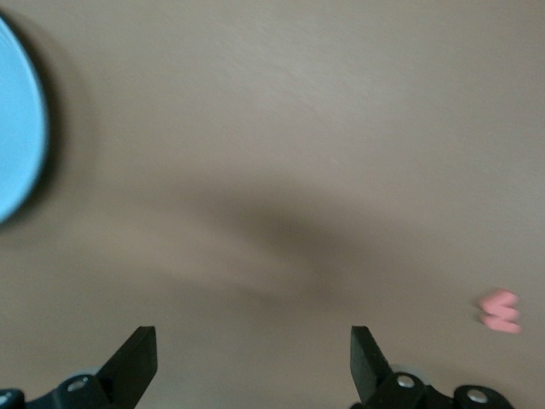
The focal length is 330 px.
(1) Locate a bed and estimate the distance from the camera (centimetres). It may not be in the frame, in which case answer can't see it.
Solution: can't see it
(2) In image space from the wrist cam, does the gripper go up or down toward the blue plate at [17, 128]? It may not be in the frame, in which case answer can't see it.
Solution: Up
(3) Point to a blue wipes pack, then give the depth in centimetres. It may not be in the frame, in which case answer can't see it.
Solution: can't see it
